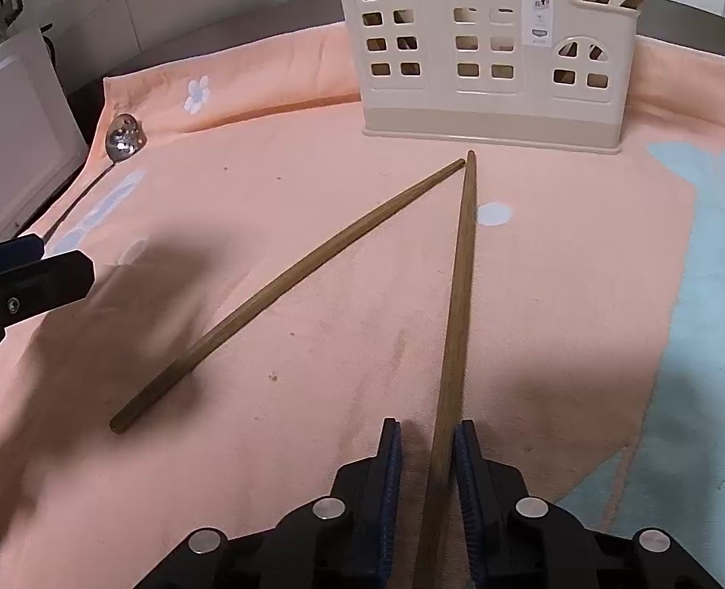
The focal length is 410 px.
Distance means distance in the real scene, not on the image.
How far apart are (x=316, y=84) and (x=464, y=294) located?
0.280m

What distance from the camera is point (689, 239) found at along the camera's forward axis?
16.2 cm

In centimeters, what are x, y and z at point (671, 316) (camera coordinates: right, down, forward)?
(12.8, 0.6, 13.4)

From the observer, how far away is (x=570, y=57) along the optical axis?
19.4 centimetres

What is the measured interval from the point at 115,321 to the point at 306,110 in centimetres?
26.3

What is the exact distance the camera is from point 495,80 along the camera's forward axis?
224 mm

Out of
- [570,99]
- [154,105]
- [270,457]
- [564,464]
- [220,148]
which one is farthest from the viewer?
[154,105]

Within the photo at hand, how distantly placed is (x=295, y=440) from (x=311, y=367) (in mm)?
30

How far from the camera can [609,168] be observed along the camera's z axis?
21.6cm

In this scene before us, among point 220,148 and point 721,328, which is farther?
point 220,148

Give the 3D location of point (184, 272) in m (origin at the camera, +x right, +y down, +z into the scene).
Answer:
(-0.102, -0.014, 0.217)

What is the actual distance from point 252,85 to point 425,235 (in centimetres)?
29.1

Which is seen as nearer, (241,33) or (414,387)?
(414,387)

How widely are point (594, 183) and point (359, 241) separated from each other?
0.469ft

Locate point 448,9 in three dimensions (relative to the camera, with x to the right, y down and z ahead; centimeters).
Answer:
(4.4, -17.5, 19.9)

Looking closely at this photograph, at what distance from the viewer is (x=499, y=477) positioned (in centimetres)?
8.2

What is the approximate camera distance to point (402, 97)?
26.1 centimetres

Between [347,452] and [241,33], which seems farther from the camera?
[241,33]

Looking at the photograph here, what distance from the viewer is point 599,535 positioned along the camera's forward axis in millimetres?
57

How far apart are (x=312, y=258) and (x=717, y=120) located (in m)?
0.365

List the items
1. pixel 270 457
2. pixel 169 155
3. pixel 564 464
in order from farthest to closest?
pixel 169 155, pixel 270 457, pixel 564 464

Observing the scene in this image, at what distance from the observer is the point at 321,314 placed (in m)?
0.172

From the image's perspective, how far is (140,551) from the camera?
0.112m
